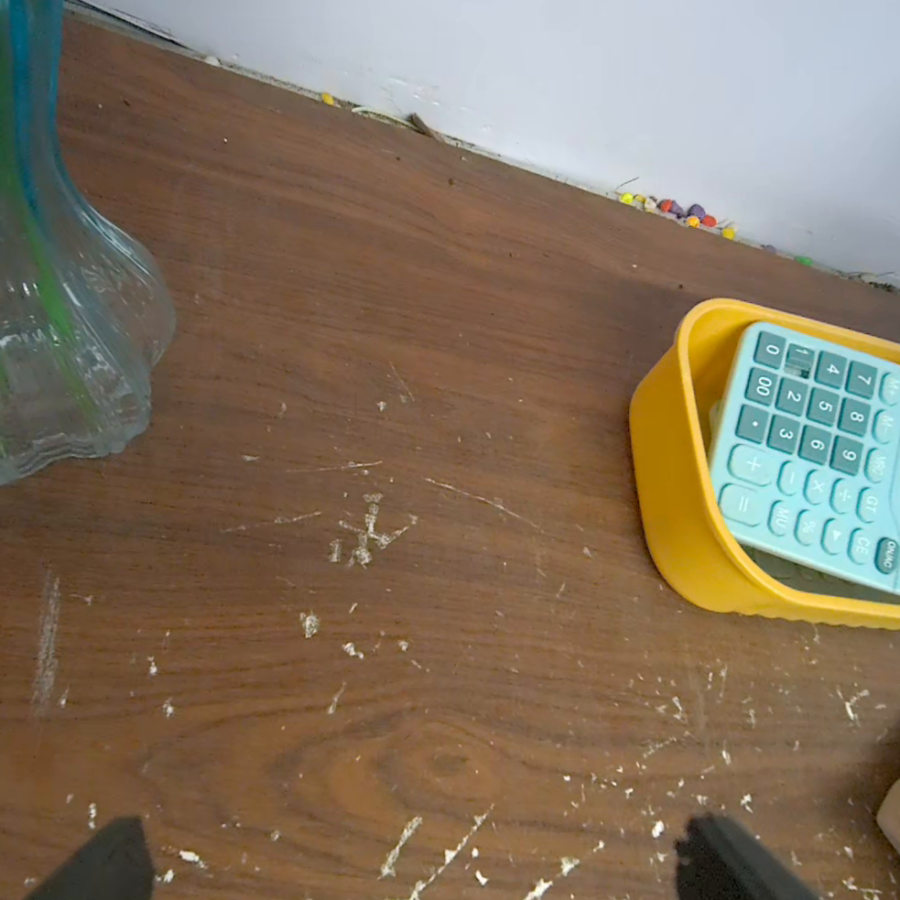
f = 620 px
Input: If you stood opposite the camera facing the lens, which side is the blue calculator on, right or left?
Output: Left
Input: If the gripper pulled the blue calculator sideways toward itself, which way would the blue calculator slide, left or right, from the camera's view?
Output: Left
